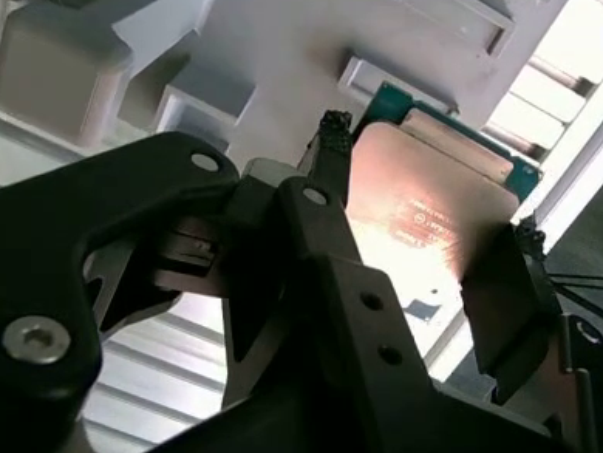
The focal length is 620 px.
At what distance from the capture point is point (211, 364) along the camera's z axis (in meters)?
0.411

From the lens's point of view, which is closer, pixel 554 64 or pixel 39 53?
pixel 39 53

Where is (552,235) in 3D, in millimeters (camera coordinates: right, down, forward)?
(142, 5, 333)

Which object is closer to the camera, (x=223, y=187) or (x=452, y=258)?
(x=223, y=187)

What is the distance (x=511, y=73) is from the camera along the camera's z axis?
28.5 centimetres

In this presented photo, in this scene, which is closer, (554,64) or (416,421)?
(416,421)

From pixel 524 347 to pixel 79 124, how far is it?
0.415 feet

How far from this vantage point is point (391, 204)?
0.485 ft

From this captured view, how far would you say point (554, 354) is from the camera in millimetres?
106

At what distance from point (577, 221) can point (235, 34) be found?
45.25 inches

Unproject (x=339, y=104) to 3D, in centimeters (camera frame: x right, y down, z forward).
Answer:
(1.9, -6.0, 30.4)

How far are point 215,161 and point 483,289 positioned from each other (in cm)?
7.4

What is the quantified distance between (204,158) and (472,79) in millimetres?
212

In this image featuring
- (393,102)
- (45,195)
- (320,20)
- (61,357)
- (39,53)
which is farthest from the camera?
(320,20)

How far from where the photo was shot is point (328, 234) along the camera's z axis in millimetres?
100

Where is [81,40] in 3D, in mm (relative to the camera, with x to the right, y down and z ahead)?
(-55, -47, 163)

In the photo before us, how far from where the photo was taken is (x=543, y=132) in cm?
30.5

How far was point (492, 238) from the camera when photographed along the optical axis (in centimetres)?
14.7

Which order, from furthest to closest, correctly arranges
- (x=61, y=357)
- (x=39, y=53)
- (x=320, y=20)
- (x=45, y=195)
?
(x=320, y=20), (x=39, y=53), (x=45, y=195), (x=61, y=357)

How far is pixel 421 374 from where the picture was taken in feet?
0.248

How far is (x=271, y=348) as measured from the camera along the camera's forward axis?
3.75 inches

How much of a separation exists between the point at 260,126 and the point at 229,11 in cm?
5.6

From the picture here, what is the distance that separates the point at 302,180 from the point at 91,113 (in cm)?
8.1
